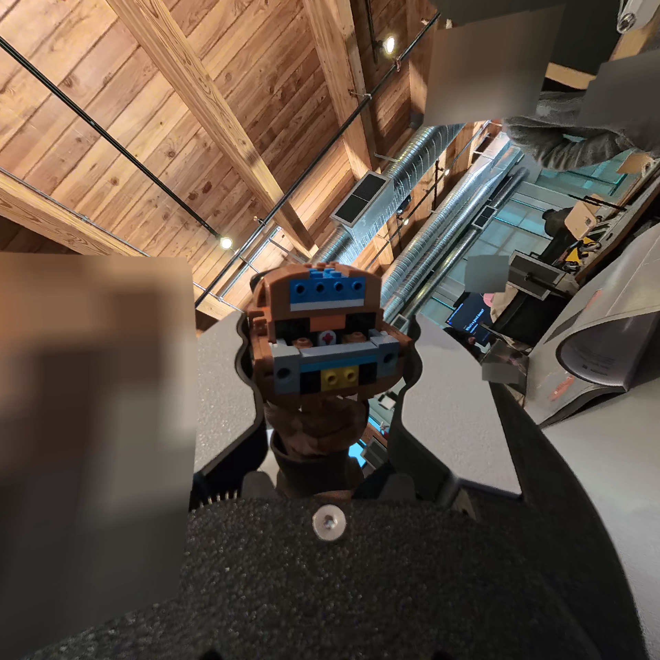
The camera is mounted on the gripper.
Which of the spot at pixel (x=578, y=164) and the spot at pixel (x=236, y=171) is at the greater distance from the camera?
The spot at pixel (x=236, y=171), by depth.

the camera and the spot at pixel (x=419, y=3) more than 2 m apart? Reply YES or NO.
YES

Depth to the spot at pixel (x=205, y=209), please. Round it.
Its depth is about 2.5 m.

